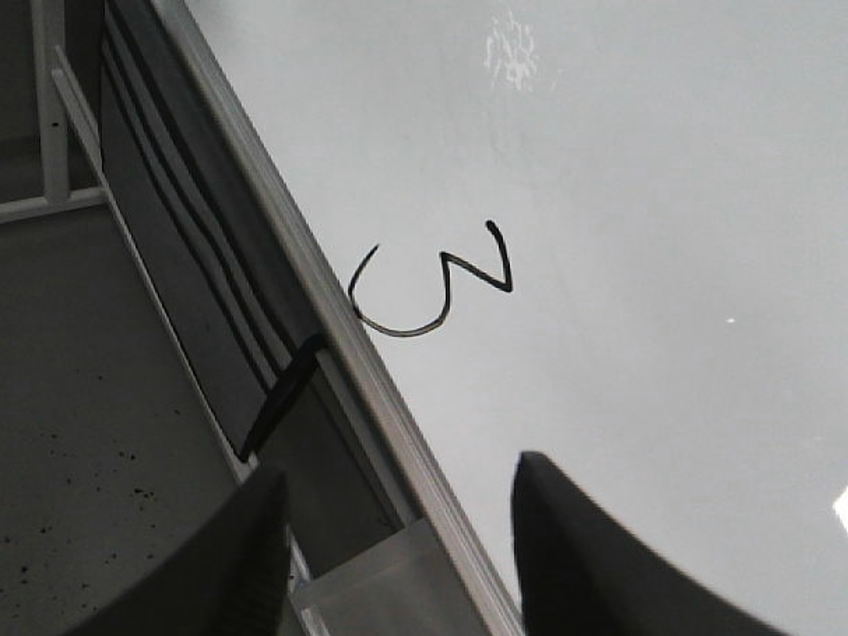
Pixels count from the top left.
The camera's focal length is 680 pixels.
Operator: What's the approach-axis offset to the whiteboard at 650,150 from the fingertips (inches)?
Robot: roughly 8.5 in
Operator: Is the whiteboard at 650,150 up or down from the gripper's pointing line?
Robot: up
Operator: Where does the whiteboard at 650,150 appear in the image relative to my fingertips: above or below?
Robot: above
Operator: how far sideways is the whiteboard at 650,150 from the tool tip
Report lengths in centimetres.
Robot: right 11.2 cm
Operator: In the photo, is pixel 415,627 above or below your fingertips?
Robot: below
